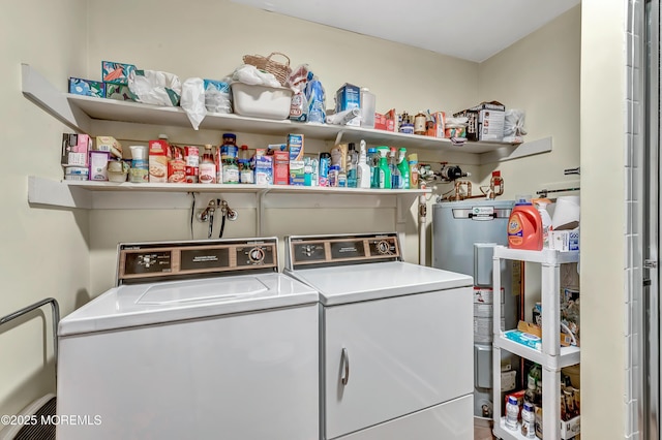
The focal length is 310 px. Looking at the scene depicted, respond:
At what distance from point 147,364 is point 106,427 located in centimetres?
20

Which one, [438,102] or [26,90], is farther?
[438,102]

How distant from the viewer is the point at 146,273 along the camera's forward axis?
4.71 ft

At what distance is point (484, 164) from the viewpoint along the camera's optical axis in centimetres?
254

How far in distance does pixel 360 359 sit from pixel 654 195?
137 centimetres

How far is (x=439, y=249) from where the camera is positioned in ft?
6.98

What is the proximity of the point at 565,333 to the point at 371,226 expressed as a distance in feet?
4.02

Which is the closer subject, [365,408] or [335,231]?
[365,408]

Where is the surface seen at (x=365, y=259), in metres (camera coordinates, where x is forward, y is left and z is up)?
(1.92, -0.22, -0.25)

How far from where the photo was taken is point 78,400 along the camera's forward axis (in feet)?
2.94

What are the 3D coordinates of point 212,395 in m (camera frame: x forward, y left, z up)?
(1.04, 0.40, -0.60)

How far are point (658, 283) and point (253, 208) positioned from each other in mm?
1942

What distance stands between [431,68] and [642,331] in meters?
2.06

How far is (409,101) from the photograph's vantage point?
2.30 metres

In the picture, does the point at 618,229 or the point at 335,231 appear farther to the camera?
the point at 335,231

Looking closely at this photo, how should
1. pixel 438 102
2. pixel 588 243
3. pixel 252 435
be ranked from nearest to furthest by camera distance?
1. pixel 252 435
2. pixel 588 243
3. pixel 438 102

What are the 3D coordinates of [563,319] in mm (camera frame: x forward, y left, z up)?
(1657, -1258, -541)

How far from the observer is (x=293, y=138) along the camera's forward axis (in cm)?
166

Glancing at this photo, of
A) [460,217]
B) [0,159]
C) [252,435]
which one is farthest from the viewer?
[460,217]

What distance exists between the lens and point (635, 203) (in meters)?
1.26

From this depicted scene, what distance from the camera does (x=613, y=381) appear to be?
1.30 meters

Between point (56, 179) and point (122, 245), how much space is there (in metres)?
0.37

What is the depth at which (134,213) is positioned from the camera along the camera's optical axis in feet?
5.36
